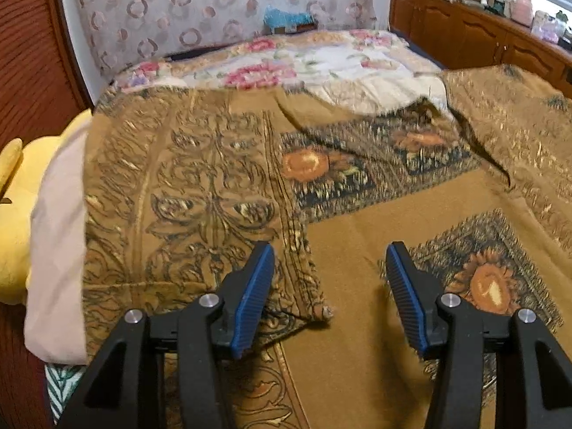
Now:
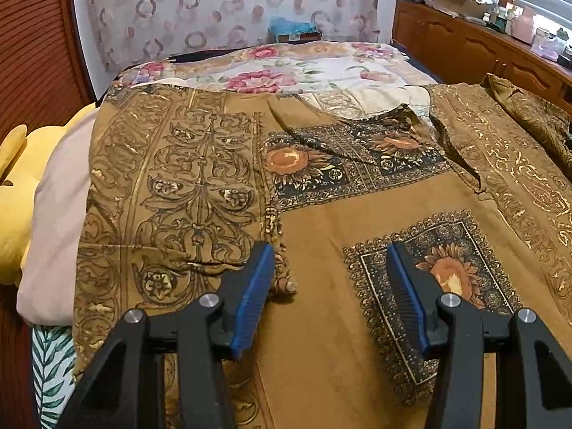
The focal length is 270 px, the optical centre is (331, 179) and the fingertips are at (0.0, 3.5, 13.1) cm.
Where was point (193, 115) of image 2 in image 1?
[195, 119]
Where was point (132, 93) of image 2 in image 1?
[126, 99]
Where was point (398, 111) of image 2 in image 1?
[417, 104]
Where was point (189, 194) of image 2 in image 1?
[201, 214]
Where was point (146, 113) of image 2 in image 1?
[143, 120]
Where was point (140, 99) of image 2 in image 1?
[136, 105]
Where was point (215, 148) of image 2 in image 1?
[224, 155]
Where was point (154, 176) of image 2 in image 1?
[159, 194]
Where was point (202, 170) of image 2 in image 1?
[212, 182]
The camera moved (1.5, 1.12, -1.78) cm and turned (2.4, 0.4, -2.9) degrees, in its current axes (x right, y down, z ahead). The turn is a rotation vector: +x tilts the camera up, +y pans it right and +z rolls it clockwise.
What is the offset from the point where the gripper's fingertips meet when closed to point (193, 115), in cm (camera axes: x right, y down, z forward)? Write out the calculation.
In image 1: (195, 119)
Lens distortion: too large to triangulate
Depth by eye ≈ 22.0 cm
Right of the camera ≈ -12.7 cm
Down from the camera ≈ -5.8 cm
Offset = (right, down, depth) - fingertips = (-12.7, -5.8, 22.0) - (0.0, 3.5, 13.1) = (-12.7, -9.3, 8.9) cm
If I closed now, would that point be between the fingertips? no
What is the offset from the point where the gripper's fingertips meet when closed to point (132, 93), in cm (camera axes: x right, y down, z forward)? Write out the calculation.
In image 1: (126, 99)
Lens distortion: too large to triangulate
Depth by eye ≈ 18.5 cm
Right of the camera ≈ -18.0 cm
Down from the camera ≈ -7.7 cm
Offset = (right, down, depth) - fingertips = (-18.0, -7.7, 18.5) - (0.0, 3.5, 13.1) = (-18.0, -11.2, 5.4) cm
If I closed now, would that point be between the fingertips? no
